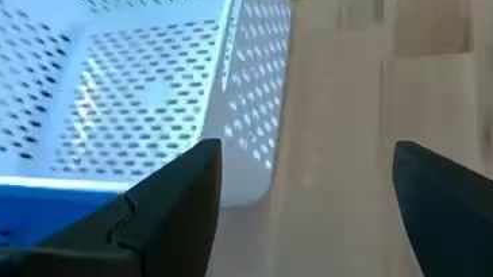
Horizontally speaking, is the white perforated basket at (93, 66) right of the tool tip?
Answer: no
Forward gap along the gripper's pointing direction between gripper tips and the white perforated basket at (93, 66)? (in centimeters)
Answer: 19.9 cm
